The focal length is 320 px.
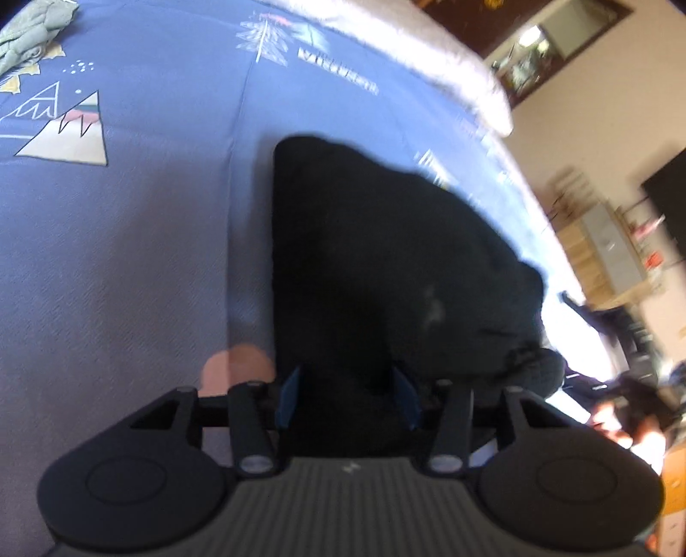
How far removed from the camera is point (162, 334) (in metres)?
0.139

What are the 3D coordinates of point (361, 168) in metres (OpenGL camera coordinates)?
(0.006, 0.088, -0.211)

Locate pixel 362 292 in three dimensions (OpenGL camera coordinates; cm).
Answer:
(0.5, 0.1, -17.0)

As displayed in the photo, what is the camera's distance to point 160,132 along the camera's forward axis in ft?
0.620

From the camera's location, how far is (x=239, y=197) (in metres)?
0.208

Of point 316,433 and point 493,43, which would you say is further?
point 493,43

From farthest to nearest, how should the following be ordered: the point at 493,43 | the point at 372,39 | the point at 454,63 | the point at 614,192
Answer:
the point at 493,43
the point at 614,192
the point at 454,63
the point at 372,39

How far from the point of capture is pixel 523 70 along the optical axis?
8.469 ft

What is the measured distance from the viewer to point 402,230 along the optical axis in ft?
0.646

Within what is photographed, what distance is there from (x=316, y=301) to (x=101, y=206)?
5.75 inches

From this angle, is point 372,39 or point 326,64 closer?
point 326,64

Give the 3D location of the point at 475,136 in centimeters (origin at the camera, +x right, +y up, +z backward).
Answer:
(31.7, 41.0, -70.8)

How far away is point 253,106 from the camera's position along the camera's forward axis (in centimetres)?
26.7

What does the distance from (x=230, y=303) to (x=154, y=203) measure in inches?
3.29

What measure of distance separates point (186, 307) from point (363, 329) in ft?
0.312

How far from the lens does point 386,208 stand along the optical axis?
200mm

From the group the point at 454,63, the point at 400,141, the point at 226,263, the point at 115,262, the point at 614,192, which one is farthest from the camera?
the point at 614,192

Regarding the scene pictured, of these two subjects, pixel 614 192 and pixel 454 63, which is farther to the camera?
pixel 614 192

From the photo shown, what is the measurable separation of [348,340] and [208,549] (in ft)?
0.425

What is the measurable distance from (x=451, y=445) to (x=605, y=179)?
1809 mm

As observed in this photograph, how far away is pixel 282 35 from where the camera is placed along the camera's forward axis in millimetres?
398

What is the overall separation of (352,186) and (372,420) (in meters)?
0.142

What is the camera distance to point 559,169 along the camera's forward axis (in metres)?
1.398
